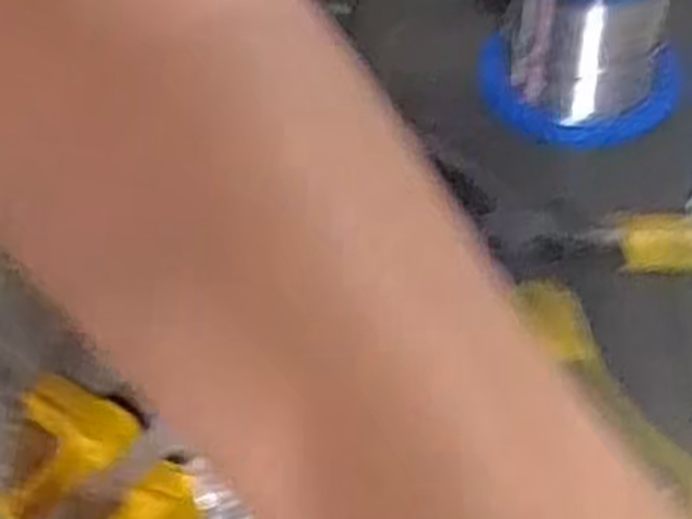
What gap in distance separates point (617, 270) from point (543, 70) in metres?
0.080

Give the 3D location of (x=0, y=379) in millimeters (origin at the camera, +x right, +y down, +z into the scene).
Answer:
(-400, 139, 1256)

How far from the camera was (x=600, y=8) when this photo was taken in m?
0.312

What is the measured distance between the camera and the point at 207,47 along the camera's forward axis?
0.511 feet

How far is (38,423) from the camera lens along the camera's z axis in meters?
1.186

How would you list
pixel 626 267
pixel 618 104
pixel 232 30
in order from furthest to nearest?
1. pixel 618 104
2. pixel 626 267
3. pixel 232 30

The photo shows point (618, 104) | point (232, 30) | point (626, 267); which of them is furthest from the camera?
point (618, 104)

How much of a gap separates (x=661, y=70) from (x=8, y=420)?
102.5cm

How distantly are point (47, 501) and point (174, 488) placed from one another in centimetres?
15.1

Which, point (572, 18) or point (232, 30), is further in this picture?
point (572, 18)

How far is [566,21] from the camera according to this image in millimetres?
322

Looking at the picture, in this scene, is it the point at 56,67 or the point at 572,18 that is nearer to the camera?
the point at 56,67

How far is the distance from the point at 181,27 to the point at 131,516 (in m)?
0.961

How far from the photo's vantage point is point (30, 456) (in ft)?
3.805

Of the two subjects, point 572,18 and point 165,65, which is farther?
point 572,18

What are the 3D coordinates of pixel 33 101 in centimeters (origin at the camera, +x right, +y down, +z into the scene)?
(-5.0, -2.5, 17.1)

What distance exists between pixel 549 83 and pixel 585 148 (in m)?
0.025

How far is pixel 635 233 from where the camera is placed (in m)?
0.301

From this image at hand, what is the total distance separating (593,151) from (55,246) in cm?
21.4

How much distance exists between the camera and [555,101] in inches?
13.67

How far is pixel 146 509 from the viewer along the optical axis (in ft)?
3.440

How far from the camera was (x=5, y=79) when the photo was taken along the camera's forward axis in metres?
0.173

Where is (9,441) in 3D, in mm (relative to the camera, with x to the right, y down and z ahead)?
(-368, 199, 1187)
